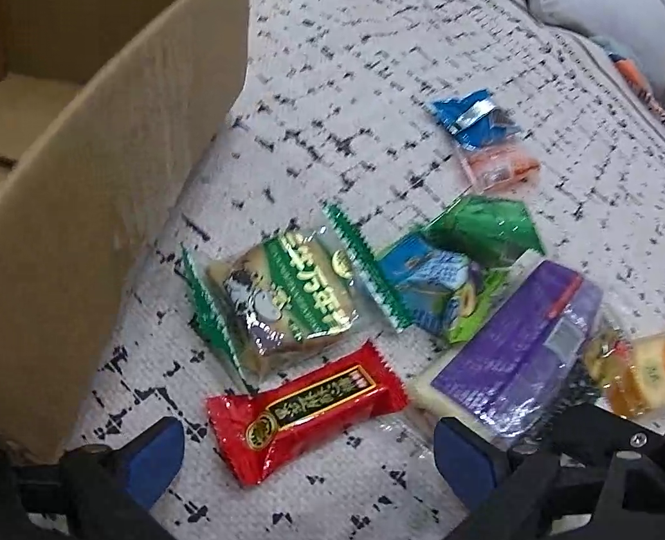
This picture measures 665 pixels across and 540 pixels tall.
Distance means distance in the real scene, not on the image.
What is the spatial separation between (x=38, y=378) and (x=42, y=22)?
0.20 metres

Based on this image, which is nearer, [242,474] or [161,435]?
[161,435]

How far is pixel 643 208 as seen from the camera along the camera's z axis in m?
0.33

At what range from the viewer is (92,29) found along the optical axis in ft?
0.64

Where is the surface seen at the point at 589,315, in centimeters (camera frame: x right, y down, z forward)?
(11.9, 1.9, 19.7)

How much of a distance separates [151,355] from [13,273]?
8.8 centimetres

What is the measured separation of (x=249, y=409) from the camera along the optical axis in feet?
0.52

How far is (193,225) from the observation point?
200mm

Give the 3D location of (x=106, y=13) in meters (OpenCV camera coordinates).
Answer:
(-0.106, -0.126, 0.188)

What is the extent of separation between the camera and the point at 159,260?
187 mm

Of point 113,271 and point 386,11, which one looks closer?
point 113,271

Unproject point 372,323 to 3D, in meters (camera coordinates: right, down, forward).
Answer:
(0.017, 0.022, 0.199)

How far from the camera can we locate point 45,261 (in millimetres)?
94

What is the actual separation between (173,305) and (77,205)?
82mm

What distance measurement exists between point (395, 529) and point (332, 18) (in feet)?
1.11

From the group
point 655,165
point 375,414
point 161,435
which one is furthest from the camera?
point 655,165

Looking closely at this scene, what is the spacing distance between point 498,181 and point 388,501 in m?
0.20

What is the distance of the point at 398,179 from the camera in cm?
25.5

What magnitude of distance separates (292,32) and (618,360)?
0.28 meters

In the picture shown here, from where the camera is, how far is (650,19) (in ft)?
1.74

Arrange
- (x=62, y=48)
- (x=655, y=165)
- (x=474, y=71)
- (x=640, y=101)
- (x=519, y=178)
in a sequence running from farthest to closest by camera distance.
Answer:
(x=640, y=101)
(x=655, y=165)
(x=474, y=71)
(x=519, y=178)
(x=62, y=48)

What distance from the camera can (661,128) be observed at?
44.5 centimetres

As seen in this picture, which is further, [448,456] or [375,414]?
[375,414]
